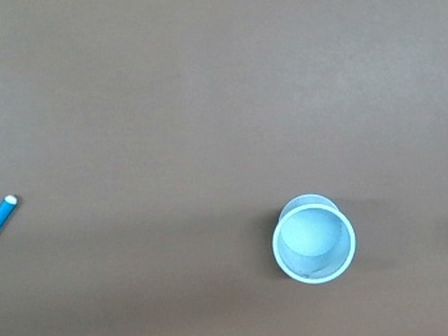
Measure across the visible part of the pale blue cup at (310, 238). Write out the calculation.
Physical span ~ 9.6 cm
Edges: (282, 210), (343, 271)
Span in pixels = sqrt((343 - 282)**2 + (271 - 210)**2) = 86 px
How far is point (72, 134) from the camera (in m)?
0.648
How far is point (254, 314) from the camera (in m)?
0.684
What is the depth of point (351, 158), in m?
0.647
